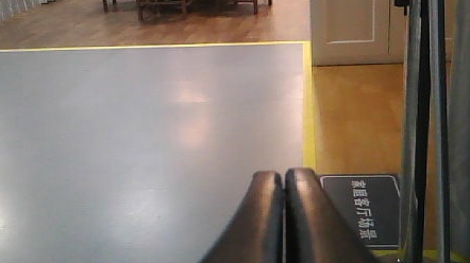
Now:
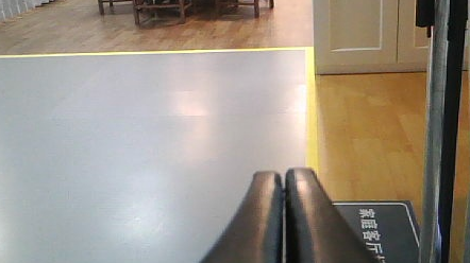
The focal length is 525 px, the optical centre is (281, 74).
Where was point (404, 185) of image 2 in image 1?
[393, 160]
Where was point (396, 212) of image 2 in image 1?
[384, 183]
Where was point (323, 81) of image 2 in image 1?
[319, 71]
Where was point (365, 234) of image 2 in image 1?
[356, 201]
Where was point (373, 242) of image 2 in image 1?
[363, 207]
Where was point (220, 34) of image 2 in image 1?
[221, 29]
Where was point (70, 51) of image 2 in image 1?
[77, 45]
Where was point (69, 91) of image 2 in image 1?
[79, 82]
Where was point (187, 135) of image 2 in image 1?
[192, 119]
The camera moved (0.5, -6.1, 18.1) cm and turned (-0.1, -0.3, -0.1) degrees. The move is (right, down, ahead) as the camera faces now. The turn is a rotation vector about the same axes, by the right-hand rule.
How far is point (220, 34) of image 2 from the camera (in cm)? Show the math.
In image 1: (221, 29)
Lens distortion: small
Corrected for the turn = (221, 29) rotated by (0.1, 0.3, 0.1) degrees = (224, 28)
Disparity in y = 28 - 34 = -6 px, too small to triangulate
Depth by eye: about 411.7 cm
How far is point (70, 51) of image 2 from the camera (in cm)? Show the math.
In image 1: (77, 45)
Lens distortion: small
Corrected for the turn = (77, 45) rotated by (0.1, 0.3, 0.1) degrees = (80, 44)
Disparity in x = 80 - 70 = 10 px
Pixels from centre = 80 - 281 = -201 px
Depth = (focal length * move right - pixels from centre * move ahead) / disparity = (525 * 0.5 - (-201) * 18.1) / 10 = (262.5 - (-3638.1)) / 10 = 3900.6 / 10 = 390.1 cm
